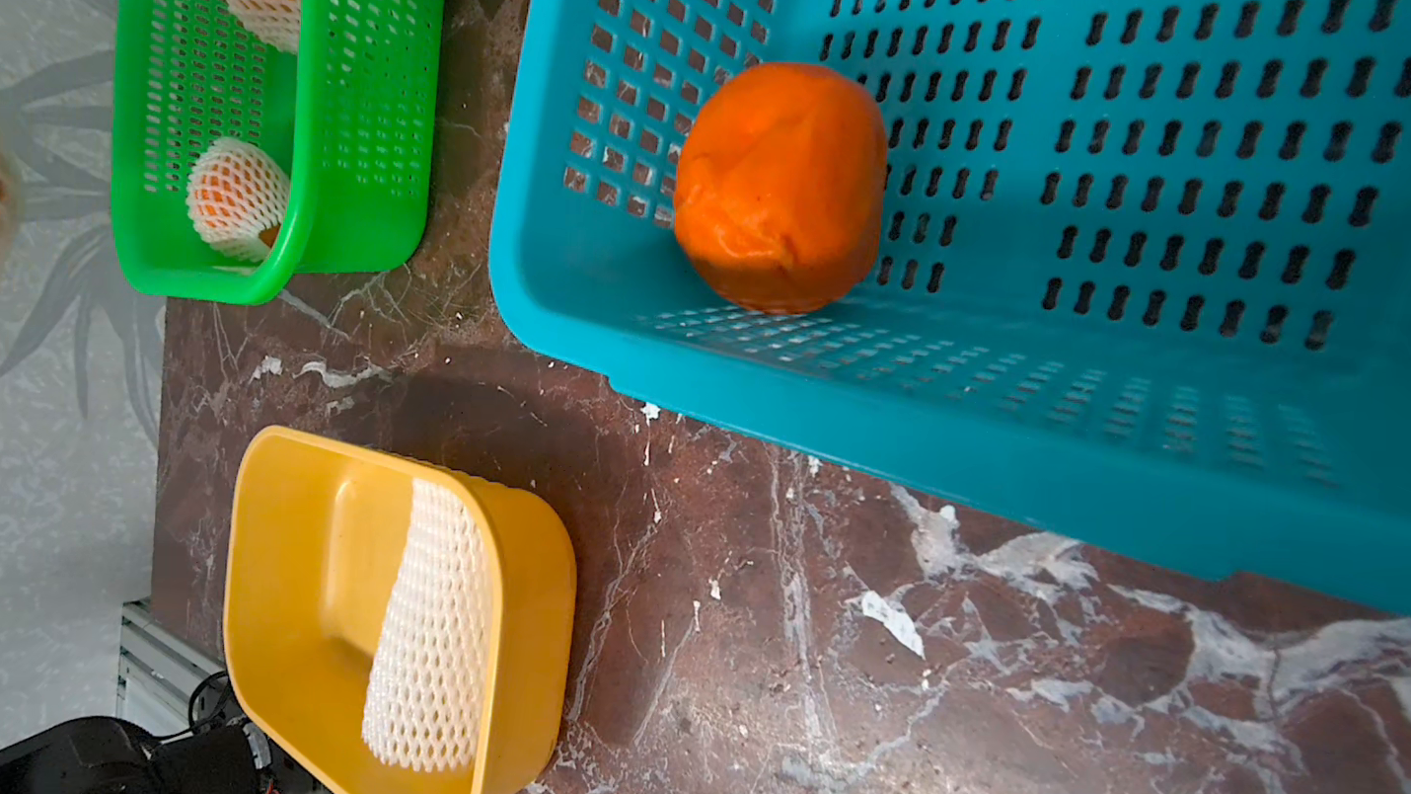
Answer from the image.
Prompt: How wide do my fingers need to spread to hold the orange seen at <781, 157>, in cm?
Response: roughly 6.4 centimetres

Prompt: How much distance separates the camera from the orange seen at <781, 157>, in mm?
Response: roughly 197 millimetres

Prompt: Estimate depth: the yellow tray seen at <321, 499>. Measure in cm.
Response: roughly 43.6 centimetres

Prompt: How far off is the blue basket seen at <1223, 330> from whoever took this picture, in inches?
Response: roughly 7.5 inches

